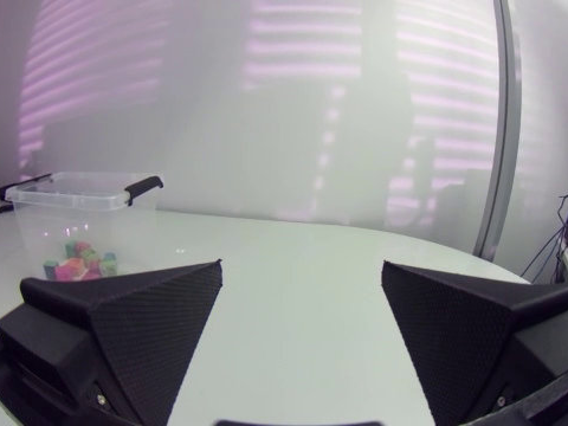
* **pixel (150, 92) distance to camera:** 73 centimeters
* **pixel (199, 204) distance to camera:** 83 centimeters
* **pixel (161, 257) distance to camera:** 52 centimeters
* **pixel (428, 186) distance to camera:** 78 centimeters
